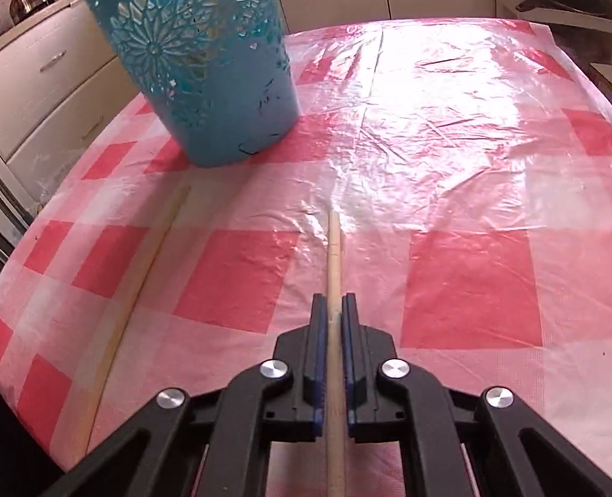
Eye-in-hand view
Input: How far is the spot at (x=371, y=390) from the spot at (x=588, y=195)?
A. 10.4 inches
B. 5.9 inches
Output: B
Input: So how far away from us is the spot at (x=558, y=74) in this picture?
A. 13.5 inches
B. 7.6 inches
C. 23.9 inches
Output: B
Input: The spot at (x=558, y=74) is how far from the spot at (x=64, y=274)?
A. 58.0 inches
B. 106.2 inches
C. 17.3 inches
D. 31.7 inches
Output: C
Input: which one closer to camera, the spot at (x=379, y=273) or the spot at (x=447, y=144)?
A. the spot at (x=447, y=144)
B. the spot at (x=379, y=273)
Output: B
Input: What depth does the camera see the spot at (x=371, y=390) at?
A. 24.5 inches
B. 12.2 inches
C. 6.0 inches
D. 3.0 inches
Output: D
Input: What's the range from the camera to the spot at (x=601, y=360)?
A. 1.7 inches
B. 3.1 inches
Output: B
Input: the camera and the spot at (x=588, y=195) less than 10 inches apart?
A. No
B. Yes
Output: B
